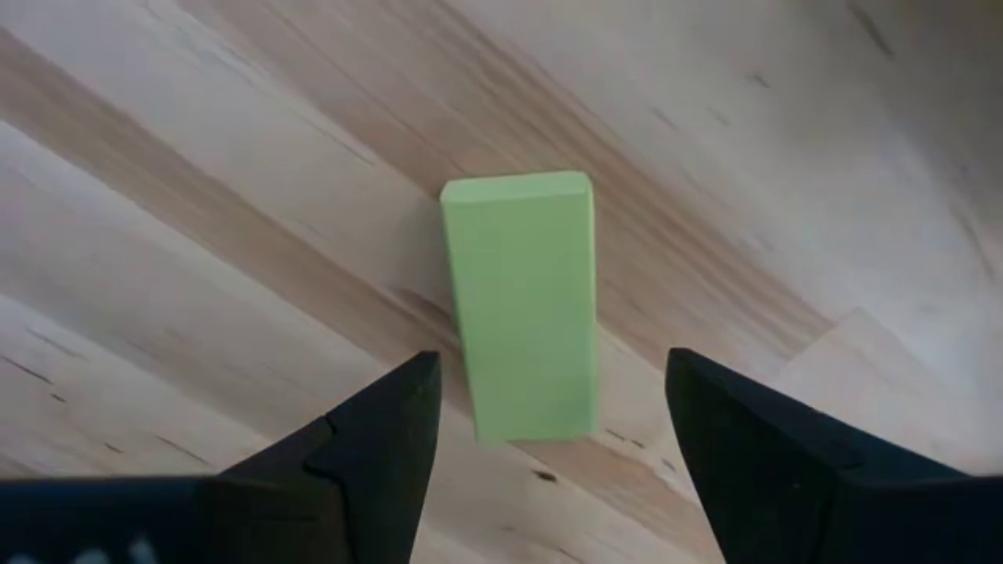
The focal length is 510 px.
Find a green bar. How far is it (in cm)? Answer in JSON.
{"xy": [521, 306], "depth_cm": 10.9}
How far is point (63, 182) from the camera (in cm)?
11.2
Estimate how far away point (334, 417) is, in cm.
7.5
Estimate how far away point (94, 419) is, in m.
0.141
